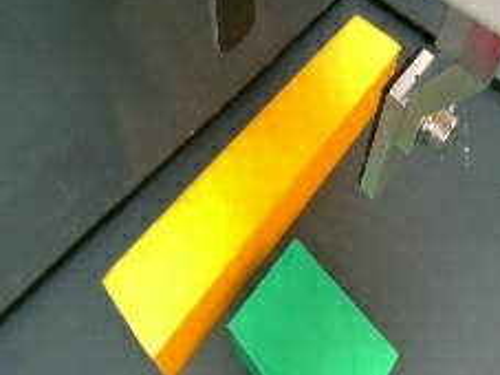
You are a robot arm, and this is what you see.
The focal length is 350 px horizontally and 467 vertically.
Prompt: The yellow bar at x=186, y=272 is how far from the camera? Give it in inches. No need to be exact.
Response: 6in

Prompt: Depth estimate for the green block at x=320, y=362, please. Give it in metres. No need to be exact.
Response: 0.14m

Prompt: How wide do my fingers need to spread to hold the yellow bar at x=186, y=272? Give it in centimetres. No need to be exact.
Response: 5cm

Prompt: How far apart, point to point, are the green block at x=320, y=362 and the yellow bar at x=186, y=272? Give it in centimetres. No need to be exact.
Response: 7cm

